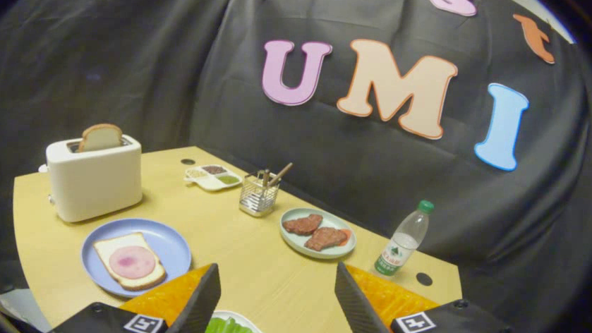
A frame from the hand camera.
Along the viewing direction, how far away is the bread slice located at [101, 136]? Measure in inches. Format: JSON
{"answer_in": 13.3}
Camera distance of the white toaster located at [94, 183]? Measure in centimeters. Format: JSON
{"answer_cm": 32.8}
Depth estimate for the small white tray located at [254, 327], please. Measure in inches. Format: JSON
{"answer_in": 10.5}
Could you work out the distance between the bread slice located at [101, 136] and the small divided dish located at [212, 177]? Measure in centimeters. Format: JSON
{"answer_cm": 41.3}
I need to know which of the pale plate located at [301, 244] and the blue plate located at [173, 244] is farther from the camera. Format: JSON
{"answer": "pale plate"}
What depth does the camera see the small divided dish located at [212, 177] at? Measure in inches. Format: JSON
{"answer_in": 28.3}
